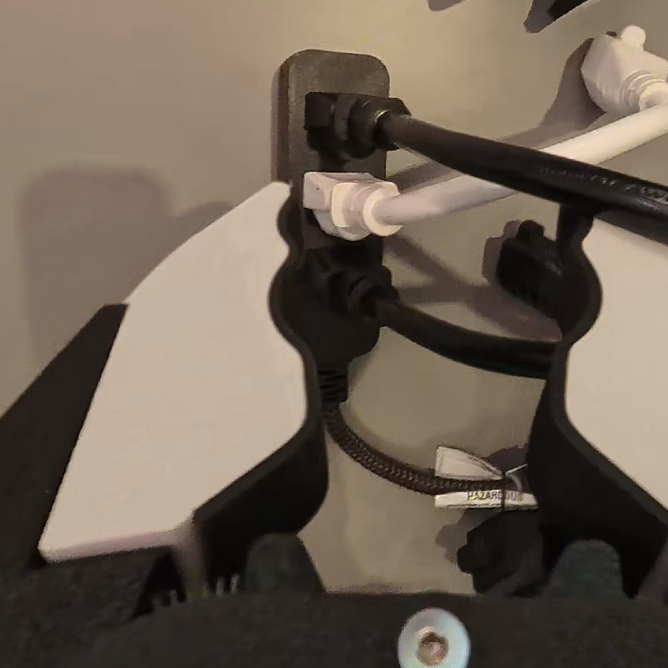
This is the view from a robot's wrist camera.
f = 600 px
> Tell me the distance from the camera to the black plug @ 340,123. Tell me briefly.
I'd say 18.9 centimeters.
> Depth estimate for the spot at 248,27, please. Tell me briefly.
22.4 centimeters.
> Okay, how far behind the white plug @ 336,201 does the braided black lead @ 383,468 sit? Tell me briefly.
10.2 centimeters more distance.
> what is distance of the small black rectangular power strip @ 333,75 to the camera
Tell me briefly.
I'd estimate 22.3 centimeters.
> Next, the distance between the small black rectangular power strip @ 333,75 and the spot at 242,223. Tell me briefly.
13.8 centimeters or so.
